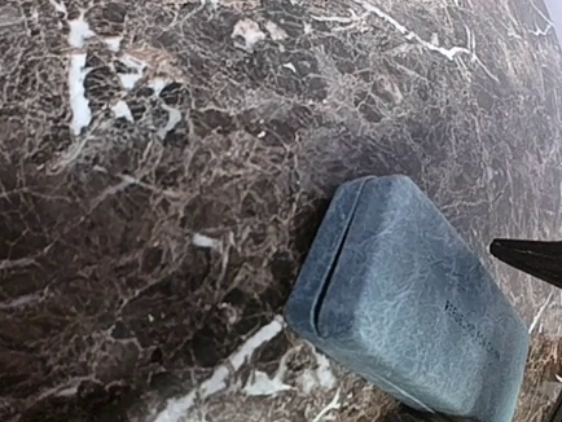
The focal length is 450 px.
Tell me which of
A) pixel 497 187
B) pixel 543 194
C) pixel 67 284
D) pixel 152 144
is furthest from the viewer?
pixel 543 194

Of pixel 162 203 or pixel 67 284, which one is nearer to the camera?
pixel 67 284

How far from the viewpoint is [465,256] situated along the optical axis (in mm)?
178

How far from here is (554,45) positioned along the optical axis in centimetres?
51.8

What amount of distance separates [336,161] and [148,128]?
82 millimetres

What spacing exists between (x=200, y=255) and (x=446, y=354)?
0.102 meters

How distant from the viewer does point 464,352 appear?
17.1cm

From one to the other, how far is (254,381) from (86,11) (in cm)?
13.6

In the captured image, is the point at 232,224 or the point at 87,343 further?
the point at 232,224

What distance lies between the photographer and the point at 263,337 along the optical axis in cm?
15.1

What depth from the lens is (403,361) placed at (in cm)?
14.4

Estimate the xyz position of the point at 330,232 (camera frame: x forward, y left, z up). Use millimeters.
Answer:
(158, -18, -8)

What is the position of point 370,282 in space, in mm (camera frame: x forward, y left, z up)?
(137, -28, -22)

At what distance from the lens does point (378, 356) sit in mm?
139

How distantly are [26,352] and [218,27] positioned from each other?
127mm

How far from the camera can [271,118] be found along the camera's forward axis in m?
0.165

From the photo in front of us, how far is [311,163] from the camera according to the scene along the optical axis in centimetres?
17.4

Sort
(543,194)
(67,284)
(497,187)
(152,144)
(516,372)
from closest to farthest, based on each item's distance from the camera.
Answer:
1. (67,284)
2. (152,144)
3. (516,372)
4. (497,187)
5. (543,194)

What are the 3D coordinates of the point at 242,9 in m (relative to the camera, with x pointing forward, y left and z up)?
(0.163, 0.013, 0.079)

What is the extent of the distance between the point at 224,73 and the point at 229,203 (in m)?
0.047

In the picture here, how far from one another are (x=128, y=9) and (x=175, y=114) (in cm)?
4.0

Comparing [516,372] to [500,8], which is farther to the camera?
[500,8]

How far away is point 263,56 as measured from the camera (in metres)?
0.166
